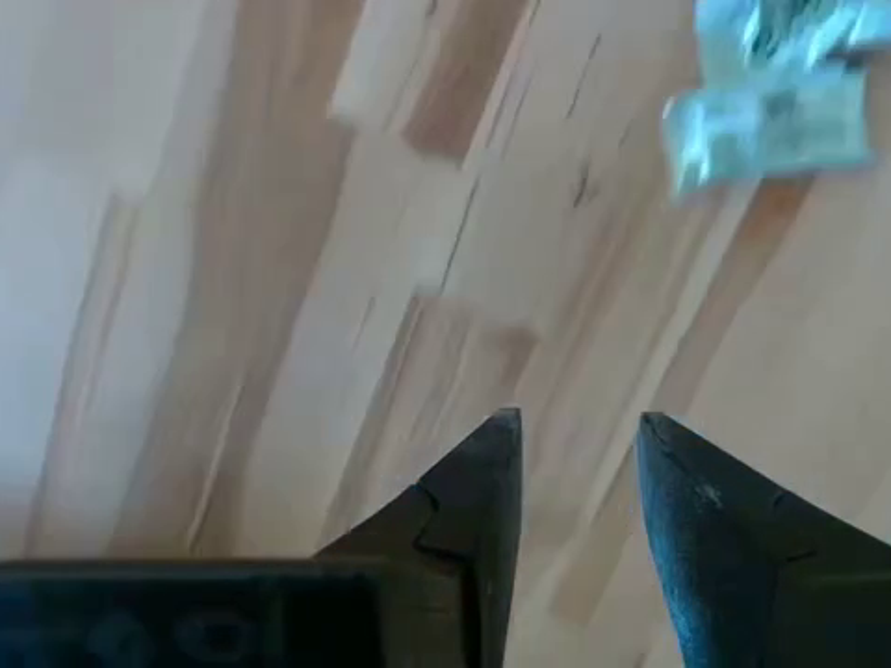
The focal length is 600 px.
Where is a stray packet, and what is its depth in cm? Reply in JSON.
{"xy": [771, 127], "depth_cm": 18.2}
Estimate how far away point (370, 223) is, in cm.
19.3
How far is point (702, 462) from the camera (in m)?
0.084
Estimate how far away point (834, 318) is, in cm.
20.0
